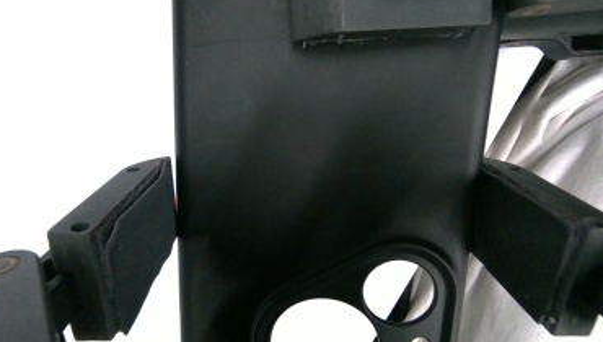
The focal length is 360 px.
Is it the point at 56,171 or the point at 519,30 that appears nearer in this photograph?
the point at 519,30

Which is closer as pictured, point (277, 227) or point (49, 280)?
point (49, 280)

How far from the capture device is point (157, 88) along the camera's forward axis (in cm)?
14.8

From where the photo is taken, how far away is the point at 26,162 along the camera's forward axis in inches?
5.47

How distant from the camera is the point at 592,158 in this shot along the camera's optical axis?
9.62 inches

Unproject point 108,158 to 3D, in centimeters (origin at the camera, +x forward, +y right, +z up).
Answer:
(14.8, -8.2, 0.5)

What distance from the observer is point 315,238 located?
0.08 meters

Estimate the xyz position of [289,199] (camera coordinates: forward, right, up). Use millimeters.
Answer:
(81, -3, -7)

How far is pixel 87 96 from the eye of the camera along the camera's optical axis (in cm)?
14.0

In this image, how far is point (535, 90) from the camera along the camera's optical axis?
0.933 feet

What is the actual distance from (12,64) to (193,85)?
0.343ft

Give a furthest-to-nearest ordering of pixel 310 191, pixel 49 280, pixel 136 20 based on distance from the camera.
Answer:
pixel 136 20 → pixel 310 191 → pixel 49 280

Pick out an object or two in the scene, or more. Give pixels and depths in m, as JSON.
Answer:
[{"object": "case", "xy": [318, 158], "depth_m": 0.079}]

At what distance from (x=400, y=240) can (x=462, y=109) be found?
0.03 metres

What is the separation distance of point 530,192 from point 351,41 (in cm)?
4.8

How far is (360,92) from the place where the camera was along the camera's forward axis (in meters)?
0.08

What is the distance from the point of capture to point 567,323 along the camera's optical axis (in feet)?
0.21

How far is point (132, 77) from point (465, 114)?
12.7 centimetres
